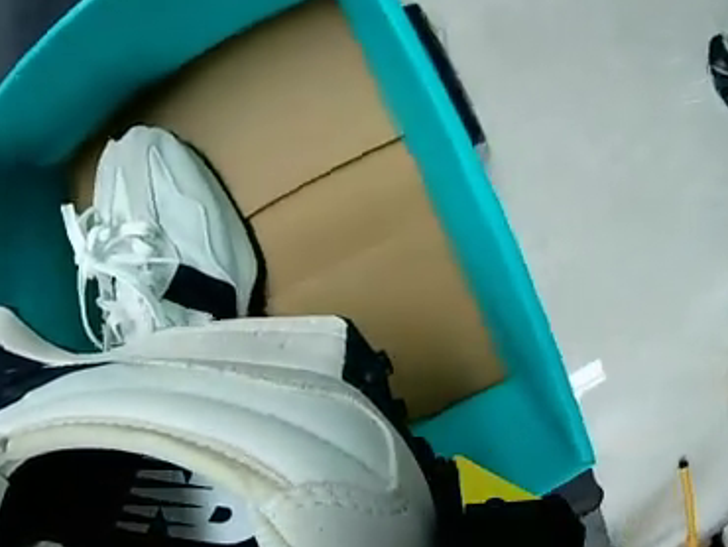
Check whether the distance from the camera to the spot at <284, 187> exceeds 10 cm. yep
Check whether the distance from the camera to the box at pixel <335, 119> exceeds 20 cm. yep
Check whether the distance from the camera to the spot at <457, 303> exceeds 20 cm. yep
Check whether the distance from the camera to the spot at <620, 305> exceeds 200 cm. nope
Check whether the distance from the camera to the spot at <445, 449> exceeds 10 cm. yep
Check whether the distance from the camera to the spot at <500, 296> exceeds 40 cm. nope
